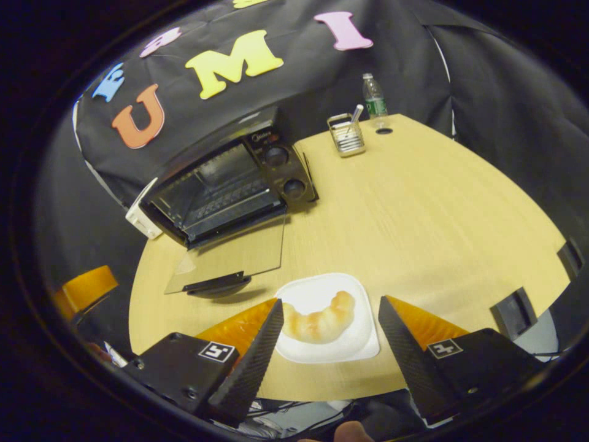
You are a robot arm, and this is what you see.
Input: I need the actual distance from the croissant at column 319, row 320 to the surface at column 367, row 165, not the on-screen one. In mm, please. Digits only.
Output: 381
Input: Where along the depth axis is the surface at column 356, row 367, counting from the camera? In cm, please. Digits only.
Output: 16.5
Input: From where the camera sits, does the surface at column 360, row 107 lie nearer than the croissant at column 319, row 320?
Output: Nope.
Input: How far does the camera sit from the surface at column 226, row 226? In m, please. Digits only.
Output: 0.424
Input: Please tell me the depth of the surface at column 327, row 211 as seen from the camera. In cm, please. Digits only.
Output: 37.1
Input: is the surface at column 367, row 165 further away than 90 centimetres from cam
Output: Nope.
